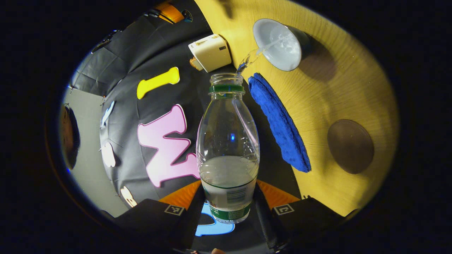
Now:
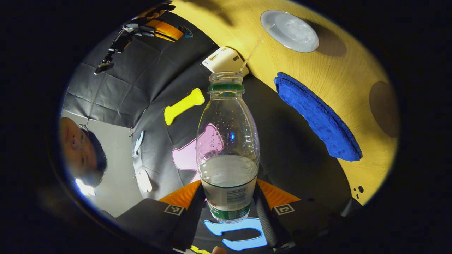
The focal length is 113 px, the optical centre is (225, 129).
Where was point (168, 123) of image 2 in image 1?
[139, 97]
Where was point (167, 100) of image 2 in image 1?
[143, 74]
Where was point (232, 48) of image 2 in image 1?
[223, 38]
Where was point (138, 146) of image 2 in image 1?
[107, 117]
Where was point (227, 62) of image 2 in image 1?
[212, 50]
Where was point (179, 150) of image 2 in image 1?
[145, 126]
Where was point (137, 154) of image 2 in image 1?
[104, 125]
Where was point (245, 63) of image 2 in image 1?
[230, 54]
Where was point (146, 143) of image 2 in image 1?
[115, 114]
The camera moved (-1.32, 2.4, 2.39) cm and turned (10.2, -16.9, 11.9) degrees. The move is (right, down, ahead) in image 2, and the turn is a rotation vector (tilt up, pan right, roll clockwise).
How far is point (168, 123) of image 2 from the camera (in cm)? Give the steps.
Same point in image 1: (139, 97)
Lens distortion: too large to triangulate
Depth by eye ~ 60.5 cm
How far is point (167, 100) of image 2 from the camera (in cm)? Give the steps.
Same point in image 1: (143, 74)
Lens distortion: too large to triangulate
Depth by eye ~ 68.9 cm
